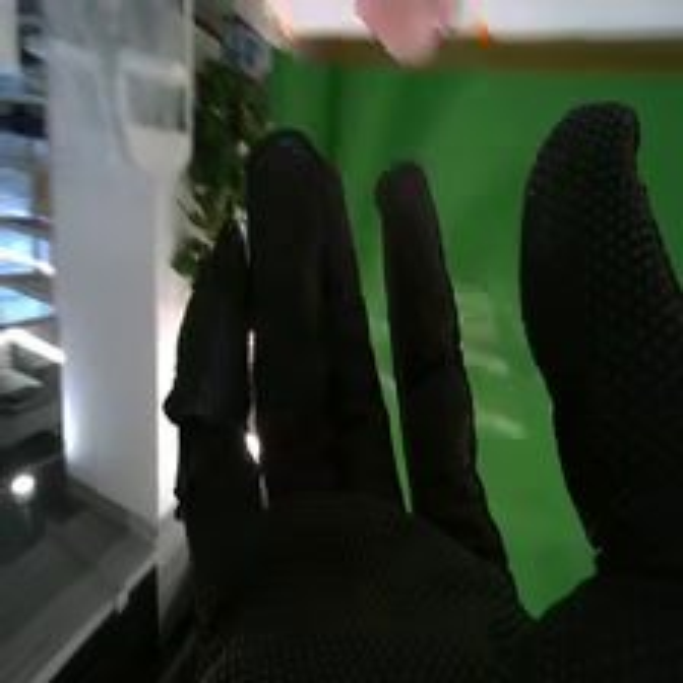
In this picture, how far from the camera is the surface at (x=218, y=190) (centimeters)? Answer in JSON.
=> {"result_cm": 283.3}
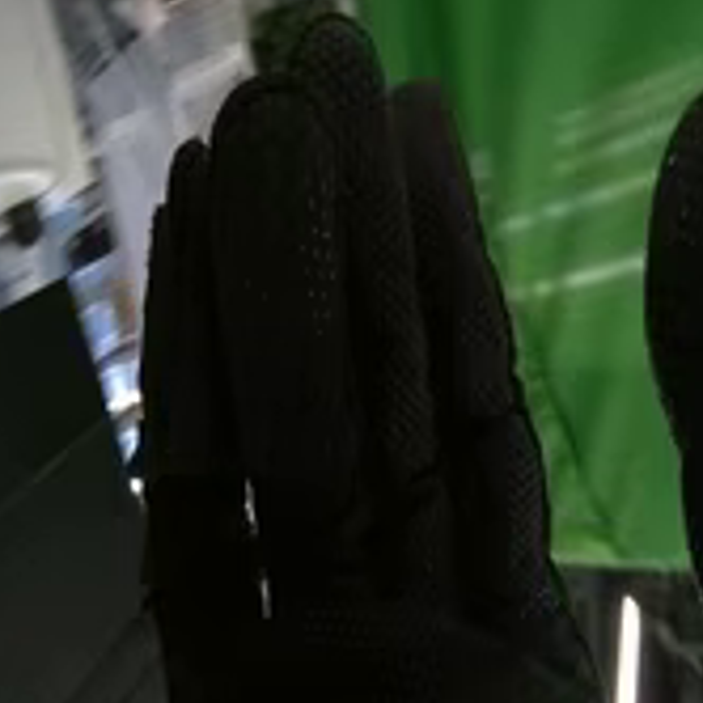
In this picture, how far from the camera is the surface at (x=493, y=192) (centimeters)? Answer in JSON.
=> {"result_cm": 133.0}
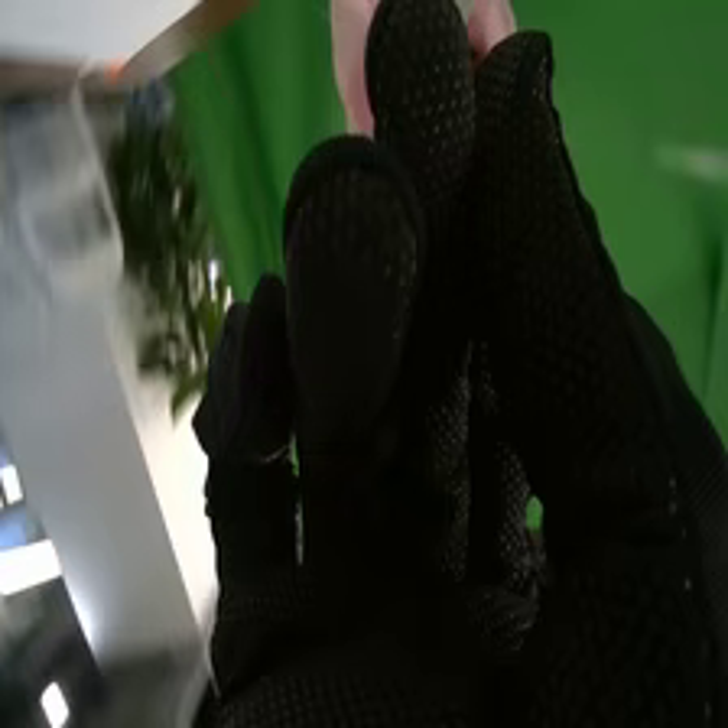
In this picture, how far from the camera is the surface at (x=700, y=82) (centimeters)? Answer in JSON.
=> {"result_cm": 94.6}
